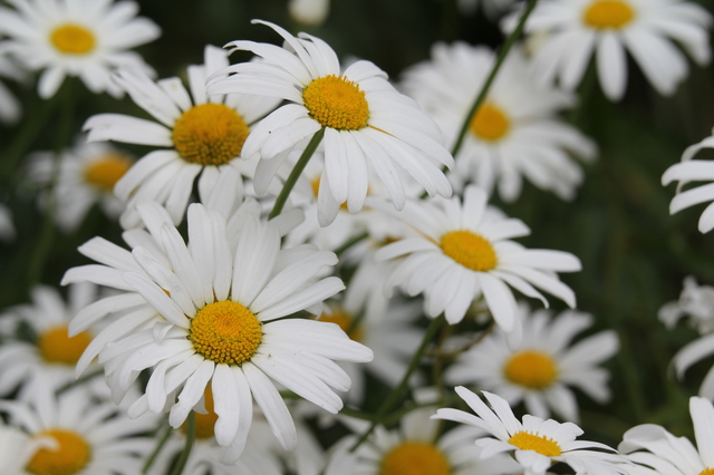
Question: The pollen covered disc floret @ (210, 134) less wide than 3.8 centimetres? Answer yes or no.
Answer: yes

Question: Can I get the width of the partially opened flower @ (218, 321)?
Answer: approximately 5.7 centimetres

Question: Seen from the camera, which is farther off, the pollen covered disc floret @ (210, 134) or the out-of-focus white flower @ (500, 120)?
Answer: the out-of-focus white flower

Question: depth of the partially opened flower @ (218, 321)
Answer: approximately 24.5 centimetres

